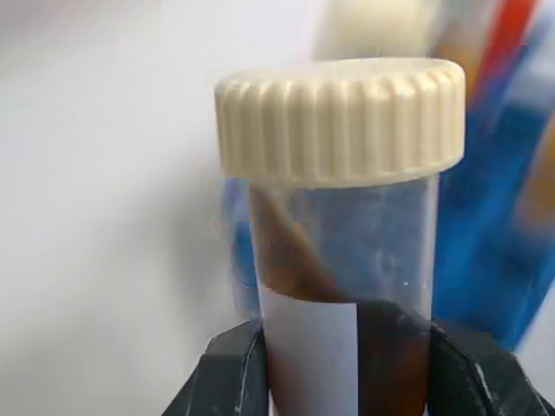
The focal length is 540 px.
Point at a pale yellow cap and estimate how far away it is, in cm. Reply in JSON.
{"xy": [342, 126], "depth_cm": 6.7}
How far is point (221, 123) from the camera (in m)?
0.076
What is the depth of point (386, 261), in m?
0.075
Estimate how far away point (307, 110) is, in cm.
6.7
